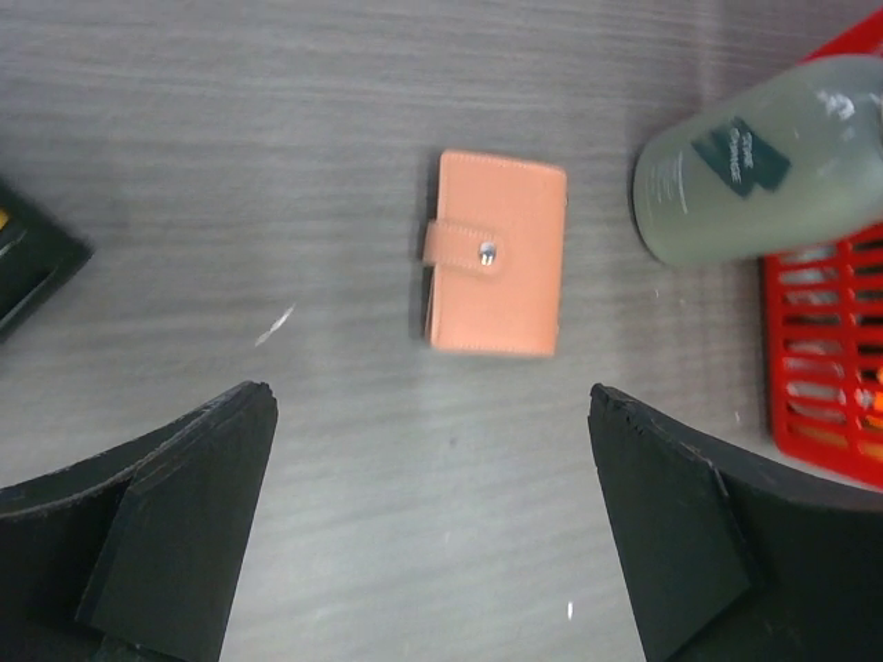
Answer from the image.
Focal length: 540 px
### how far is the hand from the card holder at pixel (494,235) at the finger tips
15.8cm

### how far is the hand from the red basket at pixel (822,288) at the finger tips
29.4cm

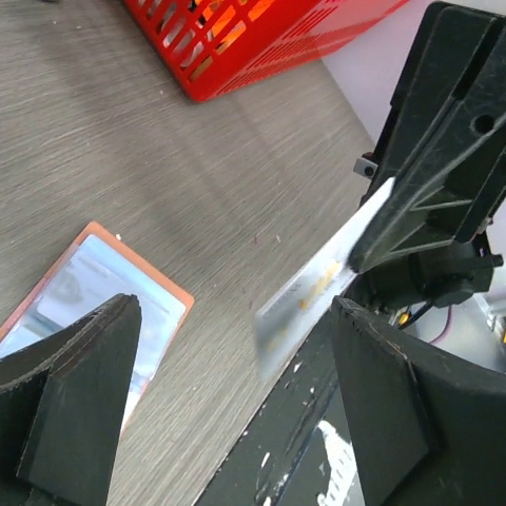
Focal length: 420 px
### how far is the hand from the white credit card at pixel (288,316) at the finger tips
2.0cm

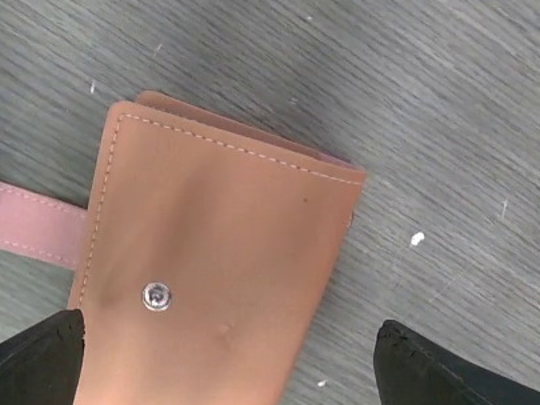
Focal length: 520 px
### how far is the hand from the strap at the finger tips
7.5cm

